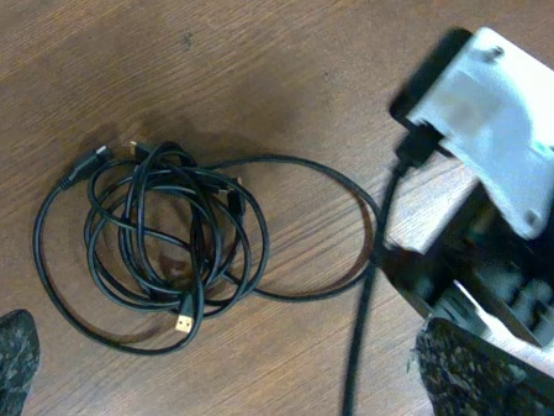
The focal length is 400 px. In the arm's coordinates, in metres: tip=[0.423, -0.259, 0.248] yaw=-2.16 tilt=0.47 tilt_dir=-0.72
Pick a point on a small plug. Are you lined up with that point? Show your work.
Small plug: at (95, 158)
Going straight down, the gripper lands at: (218, 237)
Offset right in the picture: about -0.103 m
Offset up in the picture: about 0.064 m
Picture right, in the arm's axes = (cos(yaw), sin(yaw)) = (cos(-2.16), sin(-2.16)) = (-0.556, -0.831)
Picture up, in the arm's axes = (-sin(yaw), cos(yaw)) = (0.831, -0.556)
Move = offset right * picture right + offset up * picture up = -0.103 * (-0.556, -0.831) + 0.064 * (0.831, -0.556) = (0.110, 0.050) m
Target = tip + move = (0.423, -0.259) + (0.110, 0.050) = (0.533, -0.209) m
Length of the move = sqrt(0.110^2 + 0.050^2) = 0.121 m
Lined up (within 0.02 m)? 0.121 >= 0.02, so no
